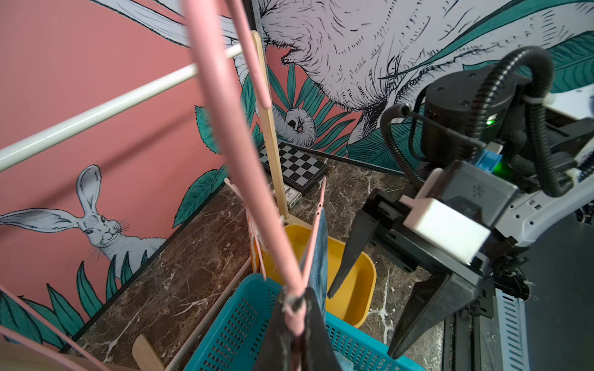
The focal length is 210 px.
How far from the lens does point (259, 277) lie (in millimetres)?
426

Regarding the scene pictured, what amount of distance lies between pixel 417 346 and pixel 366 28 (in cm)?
71.7

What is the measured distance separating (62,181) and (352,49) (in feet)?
2.55

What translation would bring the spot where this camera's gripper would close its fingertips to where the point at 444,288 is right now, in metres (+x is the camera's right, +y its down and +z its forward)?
(0.115, 0.026, 0.060)

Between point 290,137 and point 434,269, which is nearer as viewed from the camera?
point 434,269

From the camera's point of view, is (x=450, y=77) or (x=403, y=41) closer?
(x=450, y=77)

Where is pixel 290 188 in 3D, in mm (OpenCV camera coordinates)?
(-6, 26, 709)

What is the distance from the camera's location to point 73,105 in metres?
0.42

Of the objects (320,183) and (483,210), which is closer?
(483,210)

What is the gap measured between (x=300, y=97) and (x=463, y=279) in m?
0.78

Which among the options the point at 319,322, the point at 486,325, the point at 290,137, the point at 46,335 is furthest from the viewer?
the point at 290,137

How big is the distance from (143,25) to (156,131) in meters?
0.23

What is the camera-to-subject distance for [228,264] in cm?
56.5

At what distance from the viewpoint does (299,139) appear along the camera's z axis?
3.129ft

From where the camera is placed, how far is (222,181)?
82.8cm

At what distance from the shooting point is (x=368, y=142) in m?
0.78

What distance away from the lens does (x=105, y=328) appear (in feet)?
1.60

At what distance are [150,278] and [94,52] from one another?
1.691ft

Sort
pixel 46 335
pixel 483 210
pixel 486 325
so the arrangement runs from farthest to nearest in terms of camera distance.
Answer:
1. pixel 46 335
2. pixel 486 325
3. pixel 483 210

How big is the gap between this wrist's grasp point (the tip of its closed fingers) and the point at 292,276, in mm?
26

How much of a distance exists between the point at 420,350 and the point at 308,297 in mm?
480

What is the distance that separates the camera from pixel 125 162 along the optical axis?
20.39 inches

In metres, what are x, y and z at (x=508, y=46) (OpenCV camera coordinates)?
(0.477, -0.275, 0.455)

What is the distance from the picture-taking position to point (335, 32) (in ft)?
2.05

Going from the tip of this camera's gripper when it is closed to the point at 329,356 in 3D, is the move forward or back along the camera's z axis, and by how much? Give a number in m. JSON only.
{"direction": "back", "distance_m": 0.036}

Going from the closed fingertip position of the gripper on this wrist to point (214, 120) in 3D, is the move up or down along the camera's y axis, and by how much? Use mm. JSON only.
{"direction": "up", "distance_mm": 64}

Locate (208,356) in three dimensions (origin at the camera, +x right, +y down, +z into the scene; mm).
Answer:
(-145, 289, 363)
